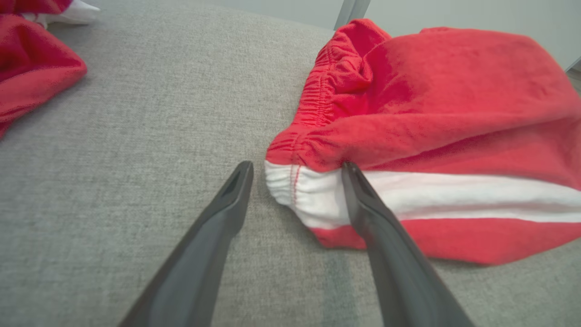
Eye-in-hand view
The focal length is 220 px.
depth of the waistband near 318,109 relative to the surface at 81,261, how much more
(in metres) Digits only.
0.061
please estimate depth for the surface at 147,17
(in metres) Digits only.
0.195
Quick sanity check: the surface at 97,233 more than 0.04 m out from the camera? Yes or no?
Yes
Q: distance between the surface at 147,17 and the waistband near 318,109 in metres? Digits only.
0.185
